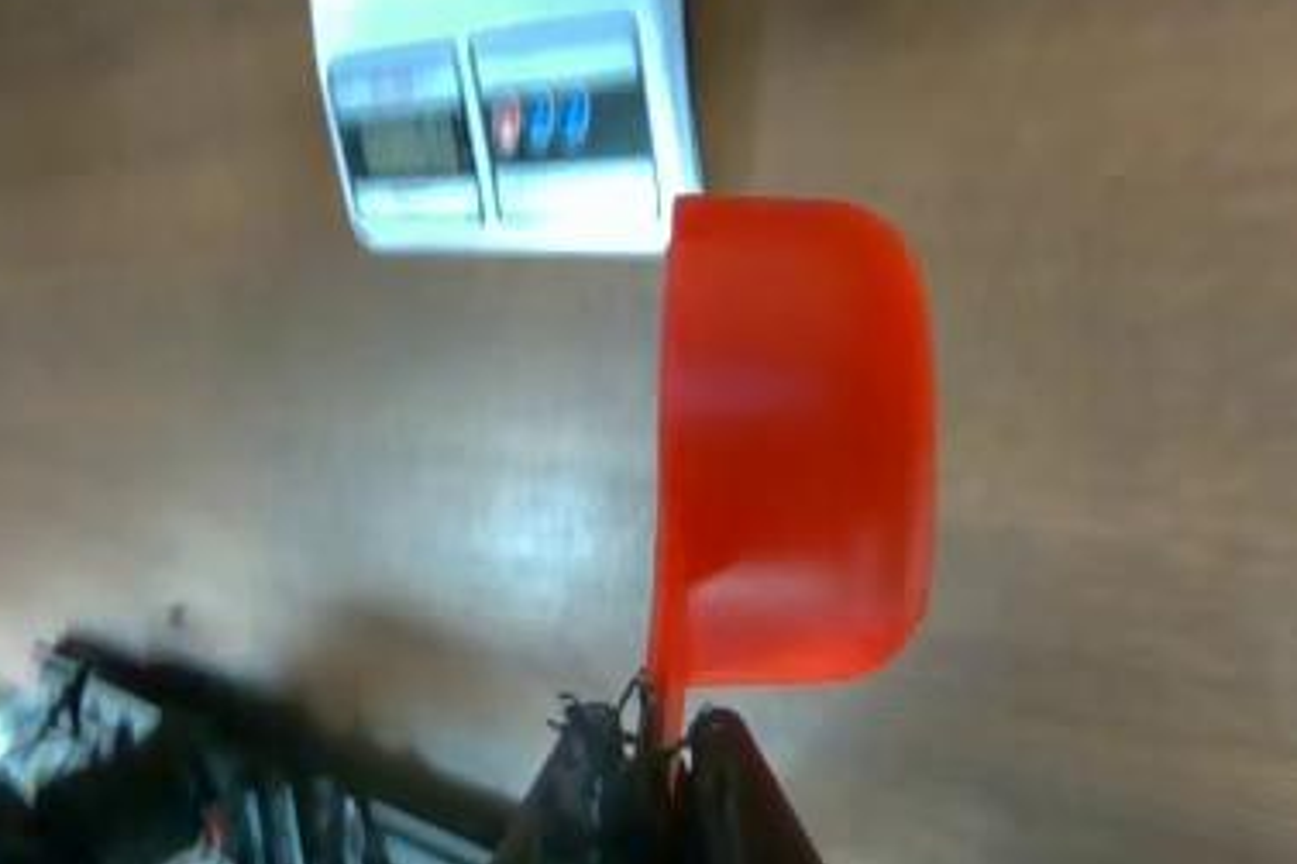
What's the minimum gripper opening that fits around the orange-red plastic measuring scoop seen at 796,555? Around 24 millimeters across.
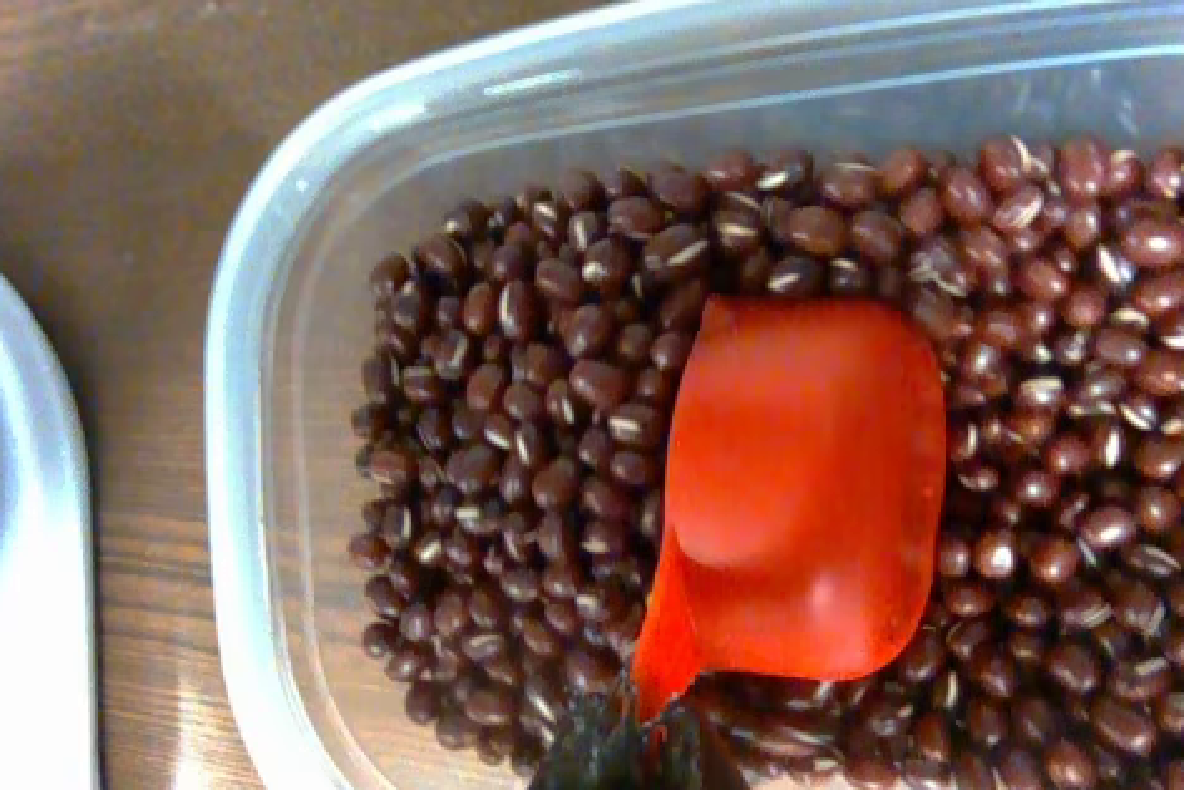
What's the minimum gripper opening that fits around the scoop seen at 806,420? Around 36 millimeters across.
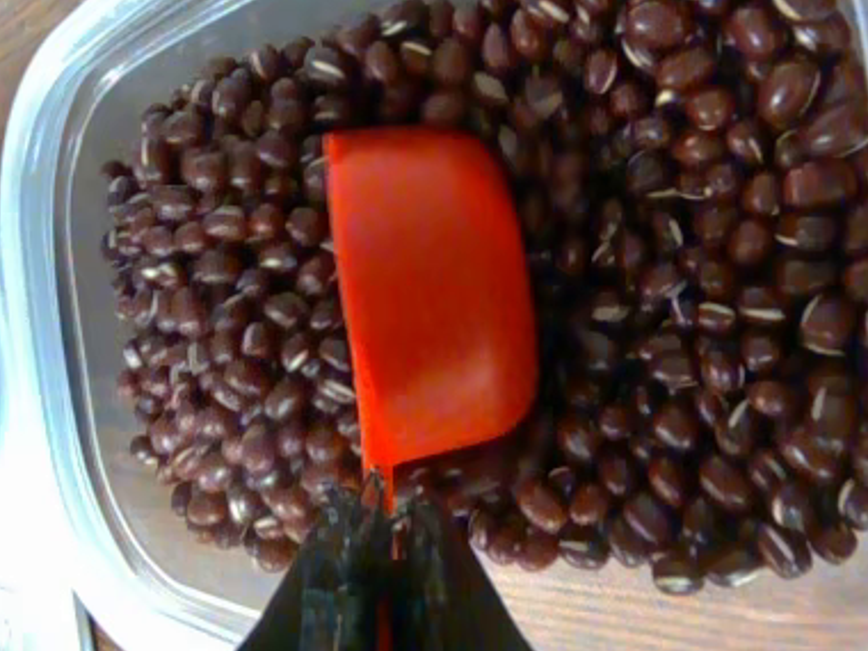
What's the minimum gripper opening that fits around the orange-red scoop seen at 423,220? Around 25 millimeters across.
